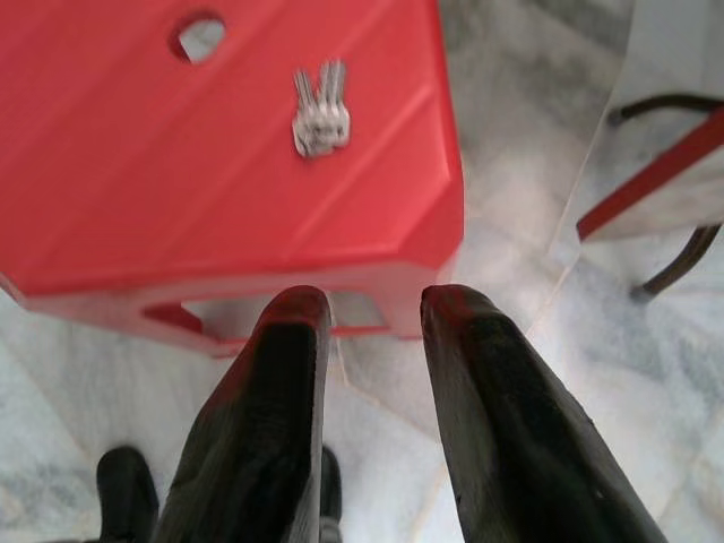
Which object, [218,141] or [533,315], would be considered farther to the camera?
[533,315]

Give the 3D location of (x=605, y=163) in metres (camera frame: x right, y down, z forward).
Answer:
(0.381, -0.157, 0.681)

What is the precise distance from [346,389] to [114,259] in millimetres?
455

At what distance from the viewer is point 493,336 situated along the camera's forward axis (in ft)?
0.221

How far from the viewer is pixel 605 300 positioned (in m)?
0.645

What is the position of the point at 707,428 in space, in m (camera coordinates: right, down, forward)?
(0.484, 0.220, 0.613)

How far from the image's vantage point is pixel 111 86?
9.57 inches

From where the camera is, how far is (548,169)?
68.0 cm

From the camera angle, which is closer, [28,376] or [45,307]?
[45,307]

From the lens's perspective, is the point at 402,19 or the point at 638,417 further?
the point at 638,417

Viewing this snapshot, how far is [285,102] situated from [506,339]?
0.667 feet

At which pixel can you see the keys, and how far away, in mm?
(320, 110), 231 mm

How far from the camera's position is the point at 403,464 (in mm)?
616

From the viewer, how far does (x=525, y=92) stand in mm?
702

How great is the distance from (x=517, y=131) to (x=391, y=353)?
388mm

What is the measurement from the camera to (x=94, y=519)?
0.633 meters

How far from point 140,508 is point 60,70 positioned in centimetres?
56.3

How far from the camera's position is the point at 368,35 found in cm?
23.9
